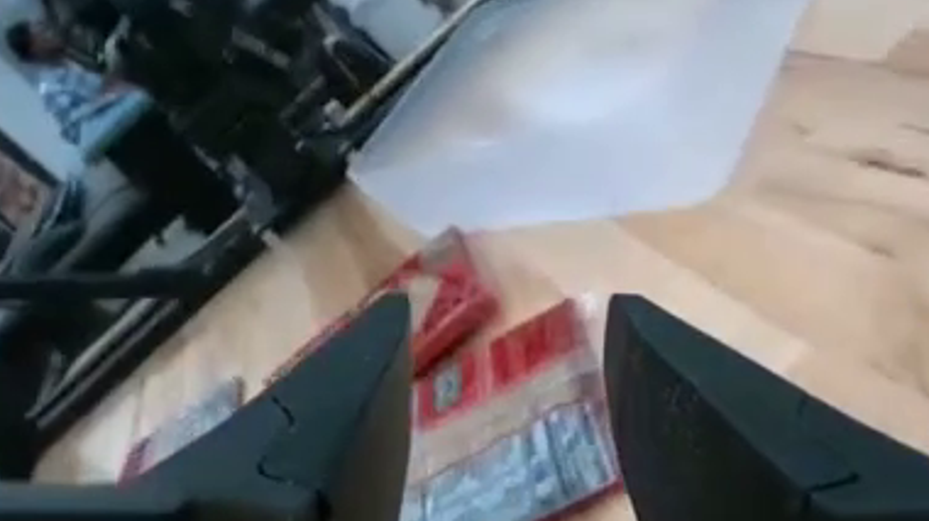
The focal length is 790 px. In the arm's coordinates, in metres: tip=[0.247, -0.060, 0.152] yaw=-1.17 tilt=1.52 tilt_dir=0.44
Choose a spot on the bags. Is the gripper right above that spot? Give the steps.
Bags: at (441, 294)
Spot straight below the gripper: below the picture
Offset right in the picture ≈ -0.110 m
Offset up in the picture ≈ 0.282 m
Picture right, in the arm's axes = (cos(yaw), sin(yaw)) = (cos(-1.17), sin(-1.17)) = (0.390, -0.921)
Picture up, in the arm's axes = (-sin(yaw), cos(yaw)) = (0.921, 0.390)
Move = offset right × picture right + offset up × picture up = -0.110 × (0.390, -0.921) + 0.282 × (0.921, 0.390) = (0.217, 0.211) m
Target = tip + move = (0.247, -0.060) + (0.217, 0.211) = (0.464, 0.151) m
Length of the move = √(0.217² + 0.211²) = 0.303 m
Lined up (within 0.02 m)? 0.303 ≥ 0.02, so no
